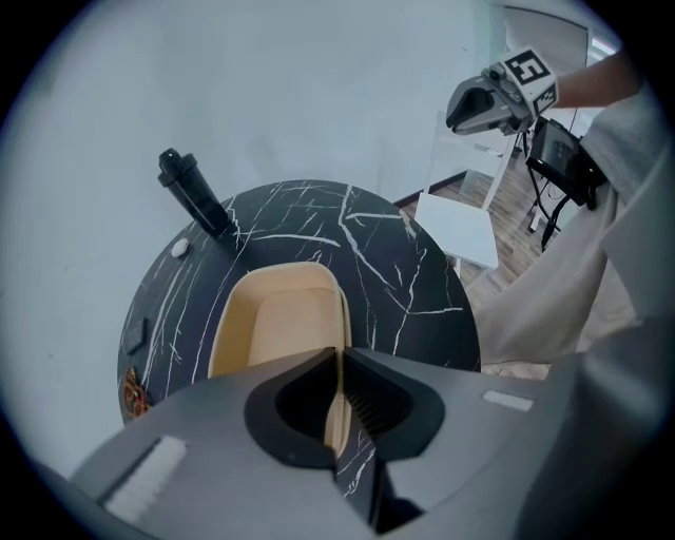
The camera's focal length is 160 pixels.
Report the depth difference of the black bottle at (197,196) with respect to the round black marble desk at (406,275).
=> Around 5.7 cm.
what depth is pixel (474,289) at
=> Around 90.1 cm.
Where along the depth axis is pixel (389,334), counting from the camera?
=> Around 17.0 cm.
Could you work out the distance between the round black marble desk at (406,275) and pixel (315,277)?
=> Around 12.7 cm.
Report the depth value at pixel (219,210).
=> Around 32.6 cm.
So how far away from us is pixel (415,220) in this picture?
=> Around 26.2 cm.
Which is closer to where the photo was taken from, pixel (468,338) or pixel (303,372)?
=> Pixel (303,372).
If I'm looking through this camera, how far away is pixel (315,277)?
=> Around 15.4 cm.
